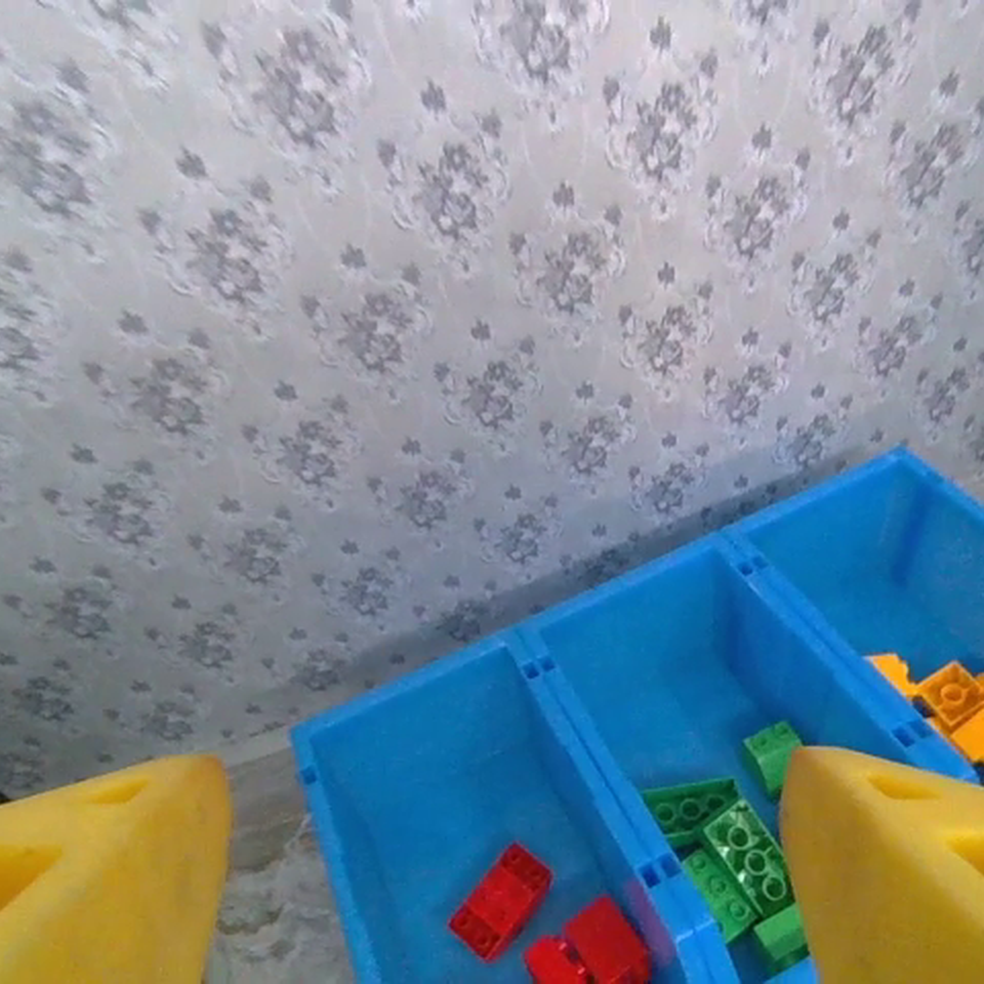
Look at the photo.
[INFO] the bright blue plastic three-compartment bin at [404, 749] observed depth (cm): 52
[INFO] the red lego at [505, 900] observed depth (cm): 48
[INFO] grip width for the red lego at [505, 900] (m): 0.03
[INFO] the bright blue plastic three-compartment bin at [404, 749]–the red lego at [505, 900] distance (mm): 109
